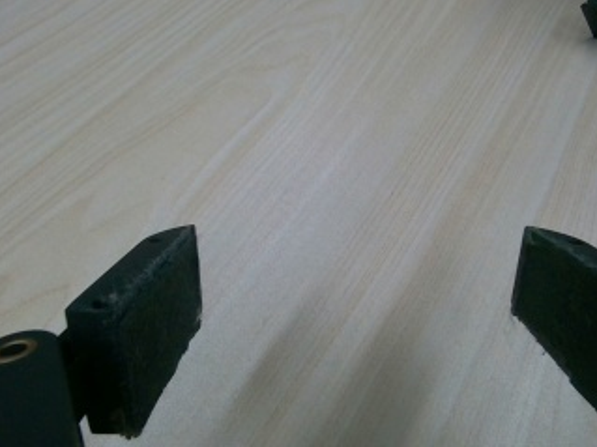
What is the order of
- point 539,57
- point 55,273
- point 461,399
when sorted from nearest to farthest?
point 461,399, point 55,273, point 539,57

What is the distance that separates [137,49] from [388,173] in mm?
143

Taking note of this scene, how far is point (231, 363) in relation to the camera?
133 millimetres

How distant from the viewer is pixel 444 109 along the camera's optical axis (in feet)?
0.600

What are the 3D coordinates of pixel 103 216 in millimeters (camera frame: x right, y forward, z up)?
(-75, 162, 3)

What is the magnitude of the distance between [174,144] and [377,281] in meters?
0.103

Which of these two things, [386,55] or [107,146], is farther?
[386,55]

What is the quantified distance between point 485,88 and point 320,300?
0.431ft

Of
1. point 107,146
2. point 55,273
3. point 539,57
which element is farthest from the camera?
point 539,57

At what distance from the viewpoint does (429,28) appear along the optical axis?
0.212 m

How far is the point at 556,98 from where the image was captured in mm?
185

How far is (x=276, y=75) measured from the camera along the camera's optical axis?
7.74 inches

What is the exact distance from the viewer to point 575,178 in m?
0.162

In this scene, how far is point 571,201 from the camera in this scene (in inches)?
6.18

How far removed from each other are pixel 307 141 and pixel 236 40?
0.077 m

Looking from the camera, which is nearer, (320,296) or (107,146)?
(320,296)

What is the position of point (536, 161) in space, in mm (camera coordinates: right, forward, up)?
(102, 167, 26)

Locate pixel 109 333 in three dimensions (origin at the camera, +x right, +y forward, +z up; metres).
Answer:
(-0.029, 0.065, -0.017)

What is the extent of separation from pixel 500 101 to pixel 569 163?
0.042 meters

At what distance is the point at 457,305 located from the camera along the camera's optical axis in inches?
5.46

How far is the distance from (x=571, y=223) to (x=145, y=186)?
17.0 centimetres

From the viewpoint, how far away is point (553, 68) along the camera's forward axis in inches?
7.66

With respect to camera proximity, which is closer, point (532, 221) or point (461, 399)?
point (461, 399)
